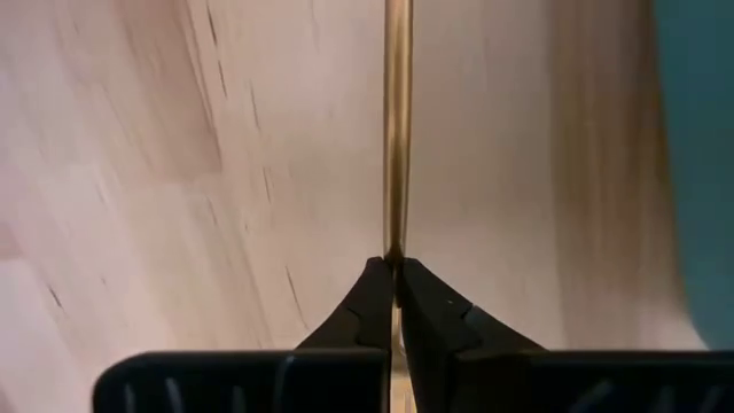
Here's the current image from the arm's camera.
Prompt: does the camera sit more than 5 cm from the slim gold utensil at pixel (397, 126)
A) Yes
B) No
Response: A)

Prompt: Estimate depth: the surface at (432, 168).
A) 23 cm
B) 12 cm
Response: B)

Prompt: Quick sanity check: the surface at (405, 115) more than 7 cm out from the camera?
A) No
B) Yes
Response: B)

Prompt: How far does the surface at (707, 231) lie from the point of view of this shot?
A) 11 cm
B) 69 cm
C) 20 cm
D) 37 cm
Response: A)

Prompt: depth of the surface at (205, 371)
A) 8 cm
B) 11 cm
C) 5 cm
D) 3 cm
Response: D)

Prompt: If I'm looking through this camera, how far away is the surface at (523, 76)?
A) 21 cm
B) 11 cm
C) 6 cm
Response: B)

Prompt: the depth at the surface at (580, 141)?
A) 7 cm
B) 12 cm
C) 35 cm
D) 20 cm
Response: B)

